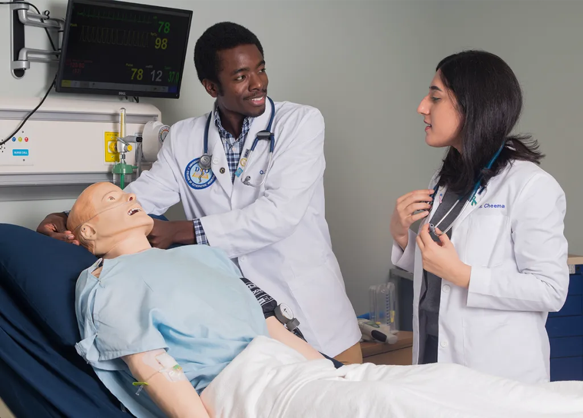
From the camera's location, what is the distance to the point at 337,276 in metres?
2.11

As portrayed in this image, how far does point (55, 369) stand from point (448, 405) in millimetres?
928

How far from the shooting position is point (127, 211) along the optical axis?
1634 millimetres

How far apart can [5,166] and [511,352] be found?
5.92 feet

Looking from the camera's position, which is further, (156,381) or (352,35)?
(352,35)

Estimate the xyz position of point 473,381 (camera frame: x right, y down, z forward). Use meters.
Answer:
(0.35, 0.33, 1.17)

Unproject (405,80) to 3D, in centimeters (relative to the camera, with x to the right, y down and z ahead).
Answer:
(64, -72, 343)

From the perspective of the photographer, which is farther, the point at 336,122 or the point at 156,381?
the point at 336,122

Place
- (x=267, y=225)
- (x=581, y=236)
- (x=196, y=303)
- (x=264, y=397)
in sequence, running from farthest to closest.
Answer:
(x=581, y=236) > (x=267, y=225) > (x=196, y=303) > (x=264, y=397)

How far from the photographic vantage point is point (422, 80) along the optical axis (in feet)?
11.5

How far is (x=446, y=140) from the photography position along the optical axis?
1.72 m

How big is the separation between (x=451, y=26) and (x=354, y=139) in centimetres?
93

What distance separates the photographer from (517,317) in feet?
5.34

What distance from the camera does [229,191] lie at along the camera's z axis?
2021 millimetres

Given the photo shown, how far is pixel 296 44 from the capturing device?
3.01m

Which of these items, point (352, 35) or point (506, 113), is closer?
point (506, 113)

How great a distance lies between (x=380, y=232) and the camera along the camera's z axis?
3395mm

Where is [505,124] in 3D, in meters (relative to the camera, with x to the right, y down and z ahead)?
(0.57, -0.23, 1.63)

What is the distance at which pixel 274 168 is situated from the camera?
196 cm

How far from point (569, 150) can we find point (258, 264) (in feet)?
5.88

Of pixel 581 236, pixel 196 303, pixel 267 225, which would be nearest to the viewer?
pixel 196 303

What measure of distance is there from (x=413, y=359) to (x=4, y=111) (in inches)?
65.0

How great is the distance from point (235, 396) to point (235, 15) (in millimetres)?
1976
